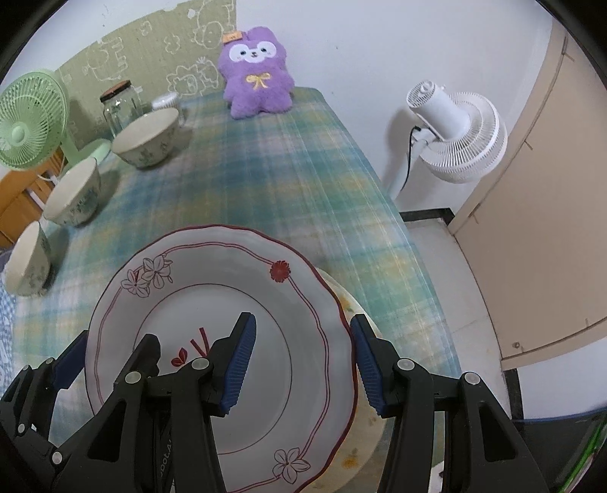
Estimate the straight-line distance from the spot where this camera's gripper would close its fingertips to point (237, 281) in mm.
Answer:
50

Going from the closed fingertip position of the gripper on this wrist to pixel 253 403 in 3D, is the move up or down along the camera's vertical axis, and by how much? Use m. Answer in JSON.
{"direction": "down", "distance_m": 0.050}

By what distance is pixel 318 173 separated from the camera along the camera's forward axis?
0.300m

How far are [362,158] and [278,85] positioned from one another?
0.716ft

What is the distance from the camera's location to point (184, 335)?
13.5cm

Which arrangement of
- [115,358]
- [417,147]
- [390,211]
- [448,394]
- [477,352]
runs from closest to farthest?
[448,394], [115,358], [390,211], [417,147], [477,352]

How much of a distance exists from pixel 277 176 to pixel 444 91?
461 millimetres

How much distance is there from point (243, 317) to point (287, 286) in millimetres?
31

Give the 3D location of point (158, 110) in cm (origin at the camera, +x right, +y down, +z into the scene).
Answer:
(-25.3, -26.4, 28.9)

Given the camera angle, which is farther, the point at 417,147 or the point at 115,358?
the point at 417,147

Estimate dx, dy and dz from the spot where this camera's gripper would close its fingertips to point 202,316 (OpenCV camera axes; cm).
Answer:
(-6.7, 0.0, 1.1)

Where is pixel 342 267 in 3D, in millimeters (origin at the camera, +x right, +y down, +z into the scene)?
(41, 7, 236)

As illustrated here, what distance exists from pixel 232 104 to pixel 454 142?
518mm

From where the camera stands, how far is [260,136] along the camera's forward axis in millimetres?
342

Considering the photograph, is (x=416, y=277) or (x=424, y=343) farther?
(x=416, y=277)

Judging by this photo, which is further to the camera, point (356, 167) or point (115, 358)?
point (356, 167)

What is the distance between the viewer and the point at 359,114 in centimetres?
57.0

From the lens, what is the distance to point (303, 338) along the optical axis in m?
0.122

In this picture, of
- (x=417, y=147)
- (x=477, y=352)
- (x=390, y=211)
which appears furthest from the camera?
(x=477, y=352)

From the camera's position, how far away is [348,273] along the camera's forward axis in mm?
233

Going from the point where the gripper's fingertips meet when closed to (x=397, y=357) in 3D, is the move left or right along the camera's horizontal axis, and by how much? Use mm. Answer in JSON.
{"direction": "right", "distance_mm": 36}

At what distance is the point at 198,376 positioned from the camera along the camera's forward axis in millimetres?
67

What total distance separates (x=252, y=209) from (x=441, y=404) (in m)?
0.258

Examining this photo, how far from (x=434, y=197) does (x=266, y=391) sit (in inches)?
47.72

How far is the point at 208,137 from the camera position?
13.57 inches

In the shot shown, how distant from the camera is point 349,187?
0.950 feet

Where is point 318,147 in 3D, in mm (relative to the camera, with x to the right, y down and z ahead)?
(25, -173, 330)
